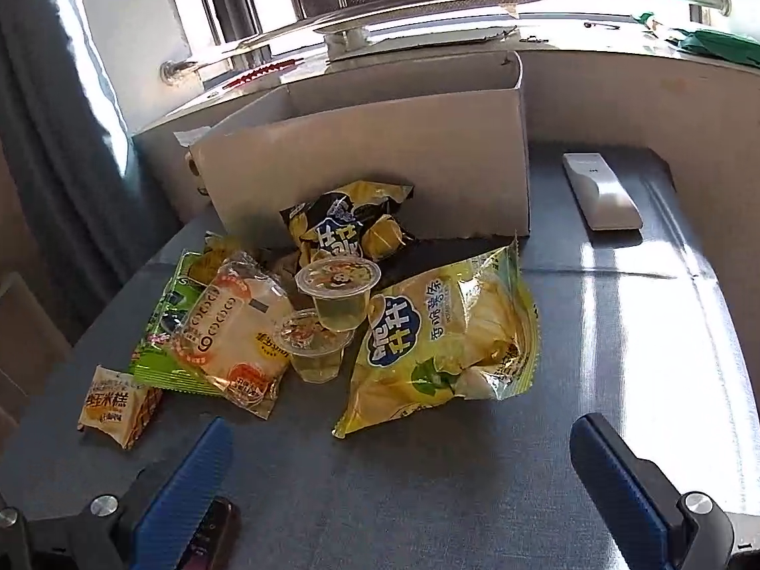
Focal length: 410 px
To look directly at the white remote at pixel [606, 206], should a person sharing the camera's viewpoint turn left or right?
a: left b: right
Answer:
b
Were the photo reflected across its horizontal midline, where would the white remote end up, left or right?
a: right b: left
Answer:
a
